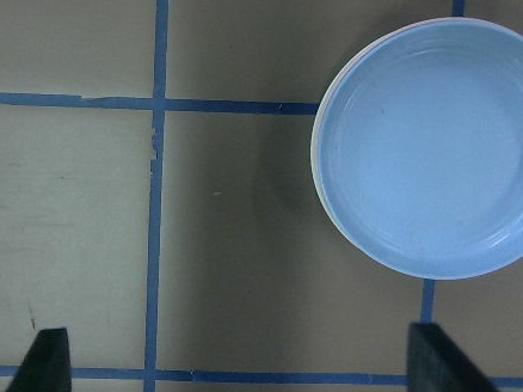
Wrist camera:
The axial distance from the jaws to the blue plate near (442, 140) is 0.304m.
Measured sideways from the fingers, the position of the blue plate near (442, 140) is 0.192m to the right.
On the wrist cam picture, the blue plate near (442, 140) is away from where the fingers aim, vertically, by 0.023m up.
